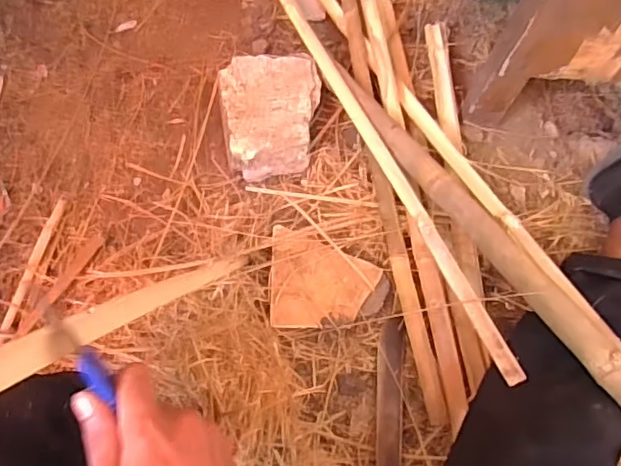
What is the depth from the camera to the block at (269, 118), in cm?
88.2
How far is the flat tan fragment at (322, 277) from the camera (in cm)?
78.6
